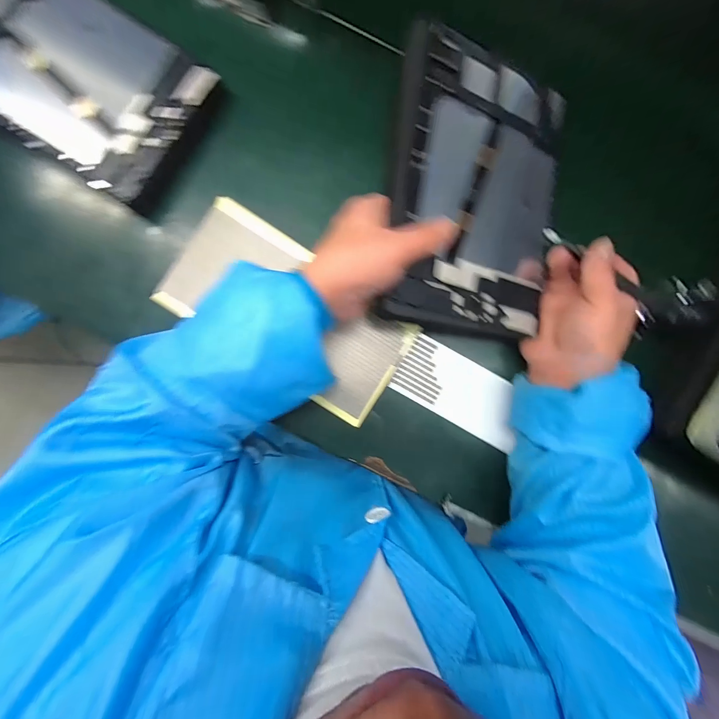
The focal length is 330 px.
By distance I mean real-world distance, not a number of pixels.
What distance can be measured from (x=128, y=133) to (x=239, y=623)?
0.390 metres

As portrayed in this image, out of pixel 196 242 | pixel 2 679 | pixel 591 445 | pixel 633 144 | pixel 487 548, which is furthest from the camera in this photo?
pixel 633 144

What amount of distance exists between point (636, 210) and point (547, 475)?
399 mm

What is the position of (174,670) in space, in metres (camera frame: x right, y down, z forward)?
(-0.075, 0.126, 0.132)

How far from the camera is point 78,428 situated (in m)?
0.183

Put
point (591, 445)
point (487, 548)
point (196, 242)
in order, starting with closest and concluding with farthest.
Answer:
point (591, 445) → point (487, 548) → point (196, 242)

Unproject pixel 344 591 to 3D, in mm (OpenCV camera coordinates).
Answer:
(-8, 130, 184)

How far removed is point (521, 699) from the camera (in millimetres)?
173

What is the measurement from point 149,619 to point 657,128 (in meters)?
0.694

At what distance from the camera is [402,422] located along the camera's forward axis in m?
0.327

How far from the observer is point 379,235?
0.773ft

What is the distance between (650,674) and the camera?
200 mm

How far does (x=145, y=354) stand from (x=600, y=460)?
1.131ft

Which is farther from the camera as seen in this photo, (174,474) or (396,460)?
(396,460)

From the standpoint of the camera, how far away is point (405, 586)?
20.5cm

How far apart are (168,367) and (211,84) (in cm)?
27.7

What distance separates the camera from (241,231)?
321 millimetres

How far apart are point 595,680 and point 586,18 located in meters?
0.767

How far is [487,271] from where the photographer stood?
0.909 ft

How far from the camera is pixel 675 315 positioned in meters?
0.293

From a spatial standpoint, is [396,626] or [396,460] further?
[396,460]

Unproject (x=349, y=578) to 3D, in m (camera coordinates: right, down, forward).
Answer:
(-0.006, 0.128, 0.191)

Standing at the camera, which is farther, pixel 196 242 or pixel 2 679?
pixel 196 242
